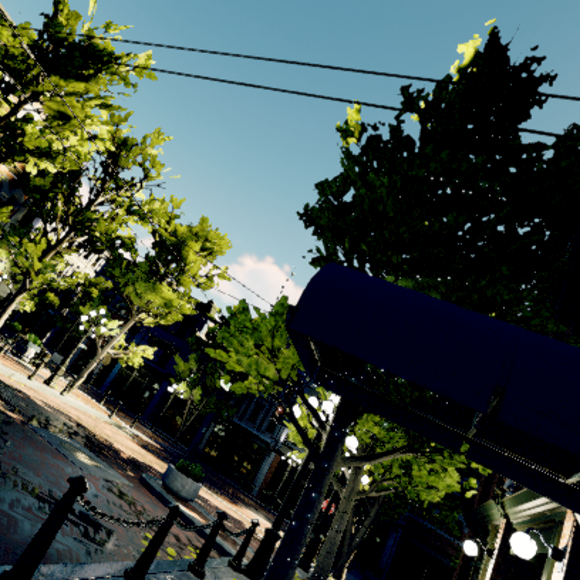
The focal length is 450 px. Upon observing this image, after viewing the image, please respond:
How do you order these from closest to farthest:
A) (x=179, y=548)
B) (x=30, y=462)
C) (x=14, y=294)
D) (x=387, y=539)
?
(x=30, y=462) → (x=179, y=548) → (x=14, y=294) → (x=387, y=539)

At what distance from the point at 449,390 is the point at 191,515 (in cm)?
876

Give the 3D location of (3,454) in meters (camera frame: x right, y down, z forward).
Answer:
(-4.43, 2.50, 6.83)

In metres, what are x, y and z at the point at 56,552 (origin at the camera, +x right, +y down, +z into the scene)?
(-2.53, 2.78, 4.94)

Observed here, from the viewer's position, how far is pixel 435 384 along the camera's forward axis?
14.4 feet

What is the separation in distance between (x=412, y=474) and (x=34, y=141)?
12.6 metres

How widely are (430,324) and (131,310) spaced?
764 inches

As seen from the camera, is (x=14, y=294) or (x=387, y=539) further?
(x=387, y=539)

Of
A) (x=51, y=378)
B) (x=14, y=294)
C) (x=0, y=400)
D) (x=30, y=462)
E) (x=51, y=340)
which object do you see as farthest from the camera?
(x=51, y=340)

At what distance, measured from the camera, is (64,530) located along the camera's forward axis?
5.63 metres

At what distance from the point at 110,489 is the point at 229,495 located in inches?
621

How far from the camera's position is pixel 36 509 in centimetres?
567

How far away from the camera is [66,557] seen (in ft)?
16.3

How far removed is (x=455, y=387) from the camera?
14.3ft

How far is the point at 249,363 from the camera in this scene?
6.85 meters

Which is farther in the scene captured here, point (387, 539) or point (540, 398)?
point (387, 539)

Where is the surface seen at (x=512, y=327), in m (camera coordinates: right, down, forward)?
(2.16, 0.34, 4.85)

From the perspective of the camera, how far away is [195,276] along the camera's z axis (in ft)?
74.6

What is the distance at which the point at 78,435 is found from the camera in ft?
41.2

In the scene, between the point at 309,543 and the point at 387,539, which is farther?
the point at 387,539

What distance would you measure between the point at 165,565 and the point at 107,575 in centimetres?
170

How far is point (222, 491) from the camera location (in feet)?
76.7

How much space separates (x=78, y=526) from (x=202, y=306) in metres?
35.6
